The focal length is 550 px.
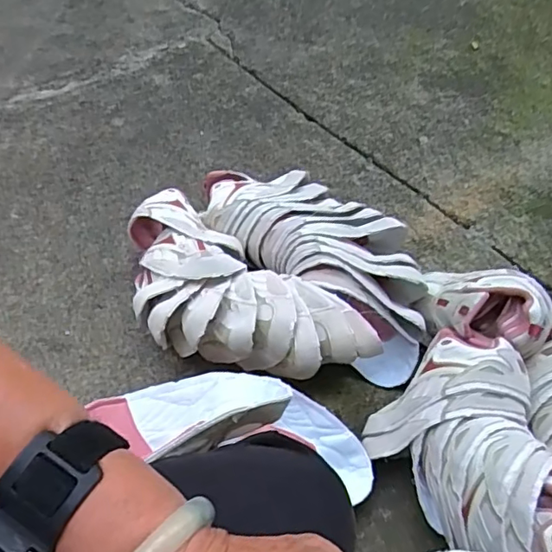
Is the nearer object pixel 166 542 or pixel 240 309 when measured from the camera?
pixel 166 542

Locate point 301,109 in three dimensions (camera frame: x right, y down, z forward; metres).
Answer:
(0.065, -0.426, 1.406)

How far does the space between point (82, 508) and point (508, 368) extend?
592 mm

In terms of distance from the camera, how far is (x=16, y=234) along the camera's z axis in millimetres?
1135

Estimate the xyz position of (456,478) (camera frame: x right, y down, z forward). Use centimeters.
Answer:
(21.3, 23.8, 64.8)

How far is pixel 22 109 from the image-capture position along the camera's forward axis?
142.6 cm

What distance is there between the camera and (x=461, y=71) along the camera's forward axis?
154.0cm

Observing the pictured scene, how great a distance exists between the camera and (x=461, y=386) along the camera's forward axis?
0.685m

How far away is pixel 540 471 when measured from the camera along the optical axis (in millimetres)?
609

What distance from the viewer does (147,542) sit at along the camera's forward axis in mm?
237

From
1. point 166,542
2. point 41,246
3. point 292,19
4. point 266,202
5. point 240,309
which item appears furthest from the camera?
point 292,19

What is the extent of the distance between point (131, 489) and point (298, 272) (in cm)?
64.6

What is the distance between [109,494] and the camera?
0.801 feet

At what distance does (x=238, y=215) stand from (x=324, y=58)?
32.41 inches

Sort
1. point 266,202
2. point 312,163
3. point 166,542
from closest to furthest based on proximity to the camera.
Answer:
point 166,542 < point 266,202 < point 312,163

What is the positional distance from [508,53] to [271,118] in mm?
759

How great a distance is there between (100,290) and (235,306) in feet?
1.124

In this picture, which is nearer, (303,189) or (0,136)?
(303,189)

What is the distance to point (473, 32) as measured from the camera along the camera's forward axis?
1.675 m

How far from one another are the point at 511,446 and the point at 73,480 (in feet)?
1.775

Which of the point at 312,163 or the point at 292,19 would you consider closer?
the point at 312,163

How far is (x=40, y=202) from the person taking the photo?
1.199m

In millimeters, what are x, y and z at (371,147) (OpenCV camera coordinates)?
(226, -304, 1301)
